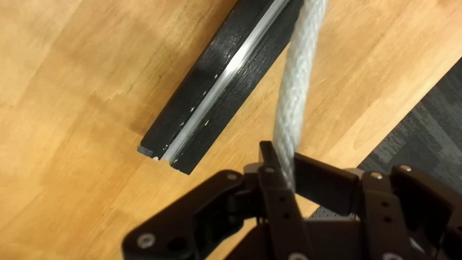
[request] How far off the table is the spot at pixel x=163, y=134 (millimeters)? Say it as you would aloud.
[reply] Fifty-eight millimetres.
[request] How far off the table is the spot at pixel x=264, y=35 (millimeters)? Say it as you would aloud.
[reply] Fifty-seven millimetres.
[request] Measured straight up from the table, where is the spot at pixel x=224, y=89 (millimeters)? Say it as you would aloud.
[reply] Fifty-eight millimetres.
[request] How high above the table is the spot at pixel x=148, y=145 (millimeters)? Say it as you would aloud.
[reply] Fifty-seven millimetres.
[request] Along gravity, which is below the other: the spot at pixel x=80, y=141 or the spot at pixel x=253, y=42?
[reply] The spot at pixel x=80, y=141.
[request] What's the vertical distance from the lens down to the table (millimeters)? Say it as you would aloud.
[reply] Three hundred twenty-seven millimetres.
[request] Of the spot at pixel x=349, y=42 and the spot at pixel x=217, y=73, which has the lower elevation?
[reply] The spot at pixel x=349, y=42.
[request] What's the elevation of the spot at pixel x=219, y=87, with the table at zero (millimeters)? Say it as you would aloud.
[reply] Fifty-eight millimetres.
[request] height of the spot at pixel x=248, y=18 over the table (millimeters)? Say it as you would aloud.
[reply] Fifty-seven millimetres.
